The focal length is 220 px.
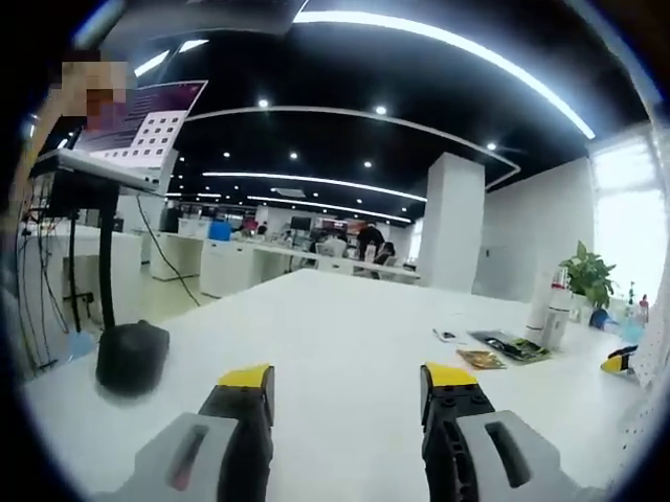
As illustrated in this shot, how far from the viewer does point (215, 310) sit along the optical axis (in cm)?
28.6

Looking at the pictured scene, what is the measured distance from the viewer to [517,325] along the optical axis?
17.98 inches

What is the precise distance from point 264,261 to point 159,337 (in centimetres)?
293.1

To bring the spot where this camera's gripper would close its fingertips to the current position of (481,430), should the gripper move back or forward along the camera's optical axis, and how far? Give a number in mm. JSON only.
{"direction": "back", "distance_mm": 77}

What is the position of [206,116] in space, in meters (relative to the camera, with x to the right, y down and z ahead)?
(-2.077, -2.245, 2.293)

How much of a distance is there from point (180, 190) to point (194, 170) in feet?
2.120

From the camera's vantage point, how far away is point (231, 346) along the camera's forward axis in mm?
200

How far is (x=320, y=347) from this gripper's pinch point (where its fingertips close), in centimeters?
13.5

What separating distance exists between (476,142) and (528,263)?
180.2 cm

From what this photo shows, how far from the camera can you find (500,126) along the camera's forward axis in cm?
181.0

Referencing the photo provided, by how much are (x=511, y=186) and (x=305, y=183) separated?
4.187 meters

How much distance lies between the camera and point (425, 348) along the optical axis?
0.936 ft

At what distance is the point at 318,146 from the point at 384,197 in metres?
1.937

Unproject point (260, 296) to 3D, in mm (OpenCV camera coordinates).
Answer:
(-169, 63, 421)

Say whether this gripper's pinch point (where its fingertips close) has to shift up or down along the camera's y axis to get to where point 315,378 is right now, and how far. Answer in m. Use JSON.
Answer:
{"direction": "down", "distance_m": 0.052}

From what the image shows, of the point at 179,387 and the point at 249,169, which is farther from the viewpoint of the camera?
the point at 249,169

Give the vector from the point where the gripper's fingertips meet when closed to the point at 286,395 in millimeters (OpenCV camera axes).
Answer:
(-42, 50, 21)

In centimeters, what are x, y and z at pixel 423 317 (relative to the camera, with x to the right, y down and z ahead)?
(17.9, 11.8, 46.9)

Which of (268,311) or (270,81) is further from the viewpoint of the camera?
(270,81)

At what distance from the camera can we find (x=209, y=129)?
289.8 centimetres

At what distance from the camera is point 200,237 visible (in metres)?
2.569

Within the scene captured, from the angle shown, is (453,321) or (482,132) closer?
(453,321)

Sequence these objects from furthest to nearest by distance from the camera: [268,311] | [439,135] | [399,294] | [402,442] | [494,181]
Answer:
[494,181], [439,135], [399,294], [268,311], [402,442]

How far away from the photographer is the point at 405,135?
109.02 inches

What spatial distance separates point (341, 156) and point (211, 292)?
3.162 m

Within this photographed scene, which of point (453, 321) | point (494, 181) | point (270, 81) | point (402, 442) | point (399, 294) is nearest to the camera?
point (402, 442)

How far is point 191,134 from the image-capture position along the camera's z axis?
295.0cm
